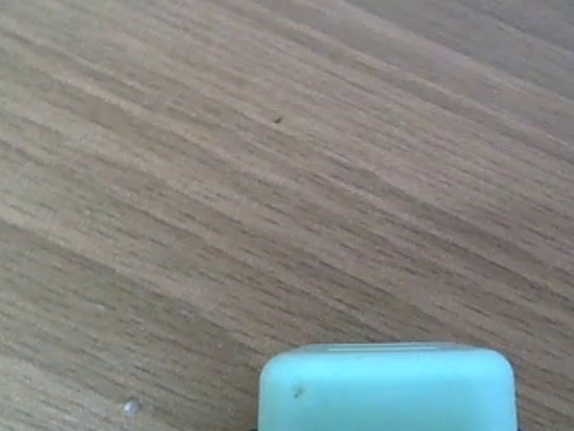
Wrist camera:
closest to cam between the spot at [322, 399] and the spot at [479, 313]?

The spot at [322, 399].

Please estimate how far the spot at [130, 295] lies from the spot at [409, 28]. Measure in cm. No need to be exact.

Just about 6 cm.

Camera-to-spot at [130, 295] range, in cm? No need to be exact.

10 cm.

Find the depth of the spot at [521, 284]. Measure in cm. No need to be exact.

It's 10 cm away.

What is the distance between the camera and the spot at [409, 28], in cm? No need to be exact.

I'd say 11 cm.

